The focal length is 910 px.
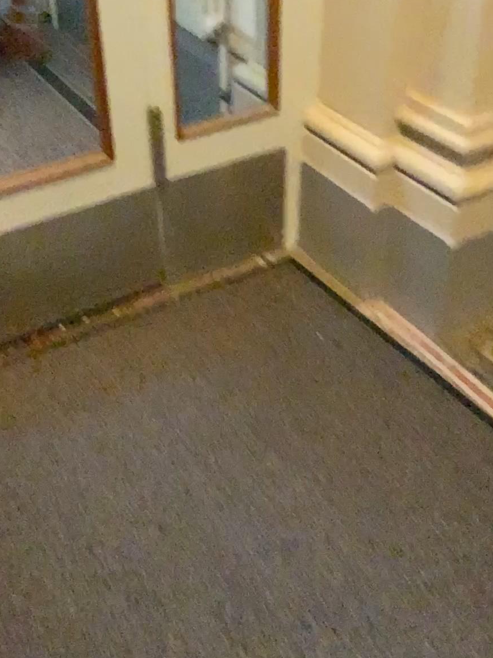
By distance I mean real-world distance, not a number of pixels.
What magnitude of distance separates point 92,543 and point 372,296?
989 mm

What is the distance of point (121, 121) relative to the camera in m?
2.05

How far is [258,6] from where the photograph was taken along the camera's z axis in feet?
8.72

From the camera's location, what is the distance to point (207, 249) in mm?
2426

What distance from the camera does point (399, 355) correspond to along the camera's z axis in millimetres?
2174

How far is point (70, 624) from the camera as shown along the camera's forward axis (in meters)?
1.60

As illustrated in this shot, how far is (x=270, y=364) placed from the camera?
2.15 metres

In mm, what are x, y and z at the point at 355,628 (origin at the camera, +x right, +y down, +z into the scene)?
(187, 513, 1592)

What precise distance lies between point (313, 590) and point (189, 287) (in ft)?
3.09

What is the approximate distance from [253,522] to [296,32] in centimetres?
117

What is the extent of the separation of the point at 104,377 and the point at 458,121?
99cm

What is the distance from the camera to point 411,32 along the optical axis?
1.99m

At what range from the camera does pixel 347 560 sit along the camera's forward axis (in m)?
1.70

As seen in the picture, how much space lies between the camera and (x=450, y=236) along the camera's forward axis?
81.7 inches

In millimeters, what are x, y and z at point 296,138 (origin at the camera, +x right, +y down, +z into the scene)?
(128, -489, 2313)

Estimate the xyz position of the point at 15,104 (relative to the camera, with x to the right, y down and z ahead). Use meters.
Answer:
(-0.89, -0.87, 3.43)
